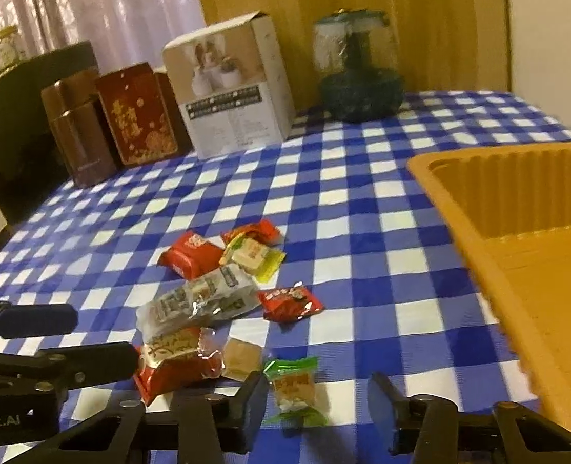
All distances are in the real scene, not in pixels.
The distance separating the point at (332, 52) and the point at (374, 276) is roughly 36.0cm.
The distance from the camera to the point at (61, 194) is 62.5cm.
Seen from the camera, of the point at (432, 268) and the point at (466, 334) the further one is the point at (432, 268).
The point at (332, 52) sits 48.6cm from the camera.
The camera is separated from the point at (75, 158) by 57.8cm.
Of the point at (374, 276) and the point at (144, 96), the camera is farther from the point at (144, 96).
